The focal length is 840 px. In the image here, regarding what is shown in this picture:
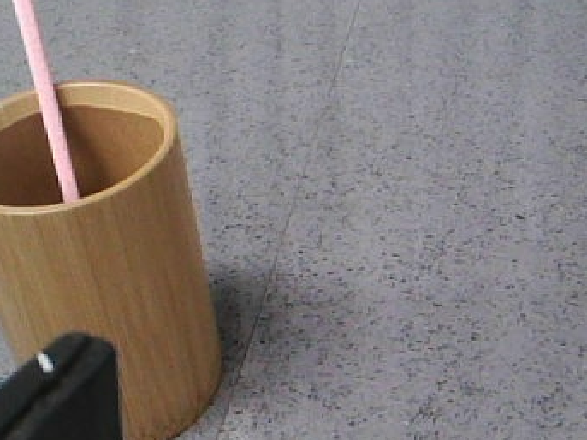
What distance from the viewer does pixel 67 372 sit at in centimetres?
10.3

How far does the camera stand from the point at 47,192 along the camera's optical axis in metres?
0.350

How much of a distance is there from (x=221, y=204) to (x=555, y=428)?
8.52 inches

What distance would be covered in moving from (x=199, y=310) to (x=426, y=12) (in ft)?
1.219

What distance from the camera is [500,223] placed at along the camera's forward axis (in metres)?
0.440

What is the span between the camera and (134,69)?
23.58 inches

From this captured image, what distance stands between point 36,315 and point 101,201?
0.054 m

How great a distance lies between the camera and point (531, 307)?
39.5 centimetres

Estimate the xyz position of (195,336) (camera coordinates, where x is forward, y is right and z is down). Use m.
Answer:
(0.344, -0.039, 0.046)

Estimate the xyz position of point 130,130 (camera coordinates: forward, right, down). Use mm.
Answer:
(332, -64, -35)

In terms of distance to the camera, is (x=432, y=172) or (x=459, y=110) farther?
(x=459, y=110)

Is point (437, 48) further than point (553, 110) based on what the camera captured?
Yes

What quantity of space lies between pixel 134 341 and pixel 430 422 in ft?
0.413

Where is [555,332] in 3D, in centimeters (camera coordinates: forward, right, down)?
(38.2, 11.9, 5.1)

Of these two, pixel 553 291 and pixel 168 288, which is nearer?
pixel 168 288

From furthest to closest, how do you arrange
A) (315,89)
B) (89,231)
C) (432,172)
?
1. (315,89)
2. (432,172)
3. (89,231)

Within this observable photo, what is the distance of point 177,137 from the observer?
0.303 metres

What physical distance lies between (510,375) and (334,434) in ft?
0.264

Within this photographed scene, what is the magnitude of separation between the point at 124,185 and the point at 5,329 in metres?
0.082

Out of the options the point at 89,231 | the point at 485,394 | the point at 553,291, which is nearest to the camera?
the point at 89,231

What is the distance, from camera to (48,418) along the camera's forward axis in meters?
0.096

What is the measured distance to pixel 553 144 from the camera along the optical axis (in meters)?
0.489

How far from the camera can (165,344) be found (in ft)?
1.077
